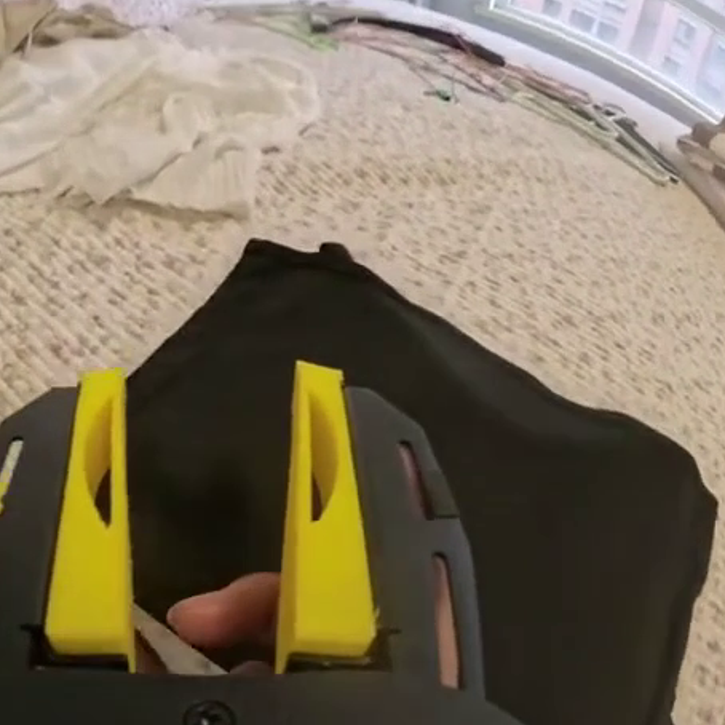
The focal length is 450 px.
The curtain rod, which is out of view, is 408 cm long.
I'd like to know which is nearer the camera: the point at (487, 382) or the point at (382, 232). The point at (487, 382)
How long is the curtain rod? The curtain rod is 408 cm long.
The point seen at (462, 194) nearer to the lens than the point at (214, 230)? No
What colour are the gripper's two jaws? Bright yellow.
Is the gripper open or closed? It is open.
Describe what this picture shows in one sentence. A gripper is held over a black piece of clothing on a speckled beige surface, with a crumpled pale cloth and a pile of hangers near a window behind it.
